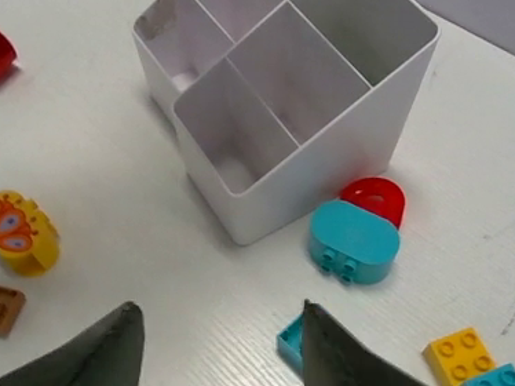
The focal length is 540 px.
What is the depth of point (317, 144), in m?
0.334
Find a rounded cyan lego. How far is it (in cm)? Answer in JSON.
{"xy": [354, 241], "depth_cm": 36.6}
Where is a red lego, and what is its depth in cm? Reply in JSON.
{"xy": [375, 200], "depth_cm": 39.8}
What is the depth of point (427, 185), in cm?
42.1
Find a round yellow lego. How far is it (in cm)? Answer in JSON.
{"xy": [17, 228], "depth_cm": 38.3}
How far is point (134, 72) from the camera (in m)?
0.495
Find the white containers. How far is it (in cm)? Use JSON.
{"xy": [278, 83], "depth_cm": 41.5}
